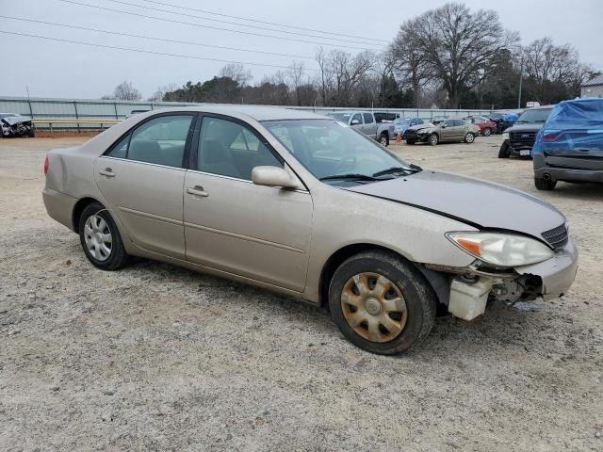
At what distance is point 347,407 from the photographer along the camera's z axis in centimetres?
260

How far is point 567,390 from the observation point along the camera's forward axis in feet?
9.00

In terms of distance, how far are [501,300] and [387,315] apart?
27.3 inches

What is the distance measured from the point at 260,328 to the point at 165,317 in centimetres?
76

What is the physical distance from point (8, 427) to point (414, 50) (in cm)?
7560

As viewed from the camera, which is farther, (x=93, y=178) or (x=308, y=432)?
(x=93, y=178)

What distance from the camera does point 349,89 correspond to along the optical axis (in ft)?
248

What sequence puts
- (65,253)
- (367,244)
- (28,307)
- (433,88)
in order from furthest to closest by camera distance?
1. (433,88)
2. (65,253)
3. (28,307)
4. (367,244)

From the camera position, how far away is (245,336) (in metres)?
3.38

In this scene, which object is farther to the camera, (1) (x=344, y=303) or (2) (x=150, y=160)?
(2) (x=150, y=160)

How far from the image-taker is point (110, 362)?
3.02 m

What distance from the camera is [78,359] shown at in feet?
10.0

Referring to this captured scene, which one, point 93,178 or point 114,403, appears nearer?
point 114,403

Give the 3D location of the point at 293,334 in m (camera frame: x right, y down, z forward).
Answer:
(-0.06, 0.77, 3.41)

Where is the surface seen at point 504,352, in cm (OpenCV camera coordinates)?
(133, 83, 316)

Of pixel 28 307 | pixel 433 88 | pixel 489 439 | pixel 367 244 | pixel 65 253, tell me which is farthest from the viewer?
pixel 433 88

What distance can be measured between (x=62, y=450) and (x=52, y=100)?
1433 inches

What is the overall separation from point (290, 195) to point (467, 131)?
26.8m

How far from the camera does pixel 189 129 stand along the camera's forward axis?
395cm

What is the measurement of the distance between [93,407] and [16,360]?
84 cm

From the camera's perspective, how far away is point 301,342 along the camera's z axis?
3.30 metres

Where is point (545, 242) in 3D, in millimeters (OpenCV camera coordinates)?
(1472, 100, 2908)

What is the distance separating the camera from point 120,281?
4.37 m
